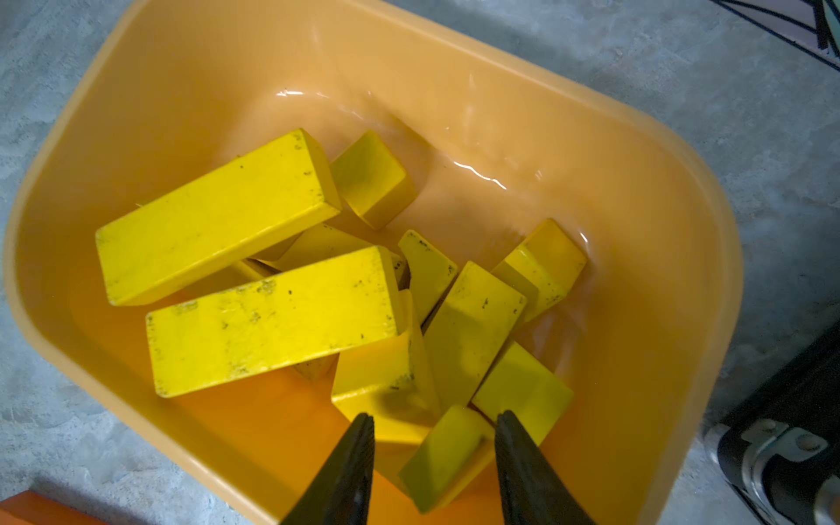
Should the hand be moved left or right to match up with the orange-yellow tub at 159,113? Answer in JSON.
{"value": "left"}
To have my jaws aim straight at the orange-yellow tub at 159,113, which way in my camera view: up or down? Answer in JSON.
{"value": "up"}
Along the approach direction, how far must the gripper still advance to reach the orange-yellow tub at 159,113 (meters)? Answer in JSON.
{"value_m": 0.102}
